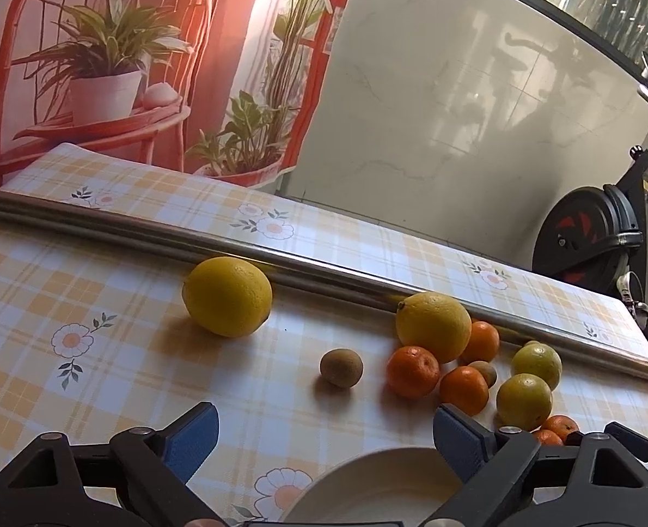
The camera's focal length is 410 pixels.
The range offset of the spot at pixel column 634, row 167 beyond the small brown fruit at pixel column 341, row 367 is 70.0 cm.
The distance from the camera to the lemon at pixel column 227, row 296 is 25.4 cm.
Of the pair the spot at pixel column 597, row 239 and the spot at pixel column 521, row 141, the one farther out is the spot at pixel column 521, row 141.
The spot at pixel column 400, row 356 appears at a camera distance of 27.6 cm.
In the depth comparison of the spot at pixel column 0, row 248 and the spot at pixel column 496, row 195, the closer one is the spot at pixel column 0, row 248.
